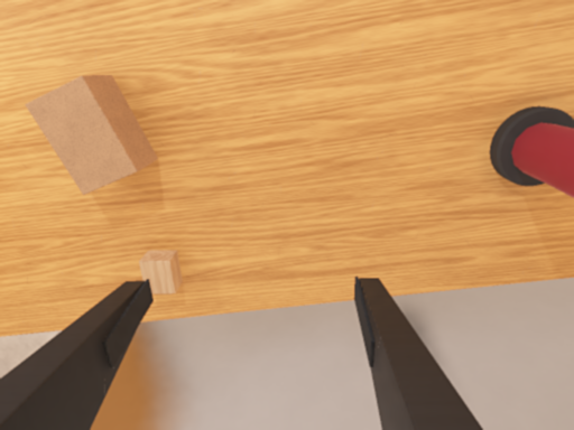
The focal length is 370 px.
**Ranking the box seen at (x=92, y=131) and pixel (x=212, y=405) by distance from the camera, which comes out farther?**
Pixel (x=212, y=405) is farther.

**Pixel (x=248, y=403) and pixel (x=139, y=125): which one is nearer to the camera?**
The nearer one is pixel (x=139, y=125).

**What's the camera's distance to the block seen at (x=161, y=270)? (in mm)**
It's 479 millimetres away.

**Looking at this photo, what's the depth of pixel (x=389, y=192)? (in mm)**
Estimated at 462 millimetres.

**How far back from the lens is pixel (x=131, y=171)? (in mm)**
Looks like 399 millimetres.

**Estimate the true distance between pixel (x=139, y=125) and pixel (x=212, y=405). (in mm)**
Close to 514 millimetres.

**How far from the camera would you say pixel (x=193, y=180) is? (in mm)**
467 millimetres.

